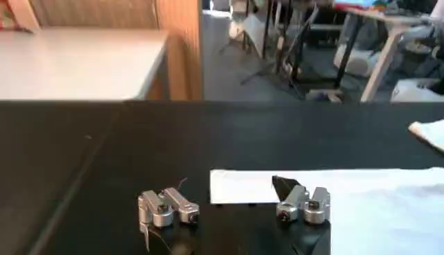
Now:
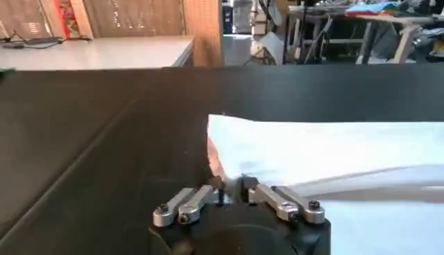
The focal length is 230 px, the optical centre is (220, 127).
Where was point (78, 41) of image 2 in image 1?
[14, 32]
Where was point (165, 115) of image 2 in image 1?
[120, 230]
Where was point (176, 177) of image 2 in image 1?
out of view
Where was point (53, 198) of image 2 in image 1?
out of view
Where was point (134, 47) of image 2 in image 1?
[89, 51]
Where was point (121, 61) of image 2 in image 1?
[68, 80]
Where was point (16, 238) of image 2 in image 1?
out of view
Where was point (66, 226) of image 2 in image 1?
out of view
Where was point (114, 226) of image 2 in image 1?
out of view
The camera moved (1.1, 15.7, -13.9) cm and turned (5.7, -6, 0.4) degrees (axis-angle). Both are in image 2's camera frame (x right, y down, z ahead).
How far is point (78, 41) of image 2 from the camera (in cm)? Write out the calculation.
In image 1: (14, 32)
Lens distortion: small
Corrected for the turn = (14, 32) rotated by (-5.7, 6, -0.4) degrees = (59, 65)
Parallax in y = 65 - 41 = 24 px
Pixels from centre = 65 - 127 = -62 px
Depth = (focal length * move down - pixels from centre * move ahead) / parallax = (230 * 15.7 - (-62) * (-13.9)) / 24 = (3611 - 861.8) / 24 = 2749.2 / 24 = 114.5 cm
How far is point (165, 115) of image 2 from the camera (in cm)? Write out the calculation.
In image 1: (120, 230)
Lens distortion: small
Corrected for the turn = (120, 230) rotated by (-5.7, 6, -0.4) degrees = (144, 255)
Parallax in y = 255 - 115 = 140 px
Pixels from centre = 255 - 127 = 128 px
Depth = (focal length * move down - pixels from centre * move ahead) / parallax = (230 * 15.7 - 128 * (-13.9)) / 140 = (3611 - (-1779.2)) / 140 = 5390.2 / 140 = 38.5 cm
